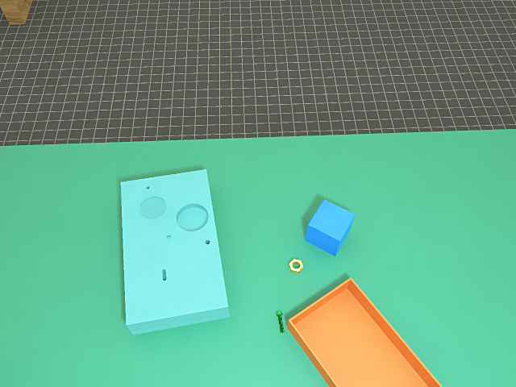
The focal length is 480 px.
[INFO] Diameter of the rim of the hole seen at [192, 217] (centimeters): 4.3
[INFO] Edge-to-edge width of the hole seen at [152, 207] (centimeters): 3.6
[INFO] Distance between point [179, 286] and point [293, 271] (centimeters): 15.0
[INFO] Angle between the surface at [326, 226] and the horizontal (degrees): 0
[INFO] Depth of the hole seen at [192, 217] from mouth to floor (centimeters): 1.1
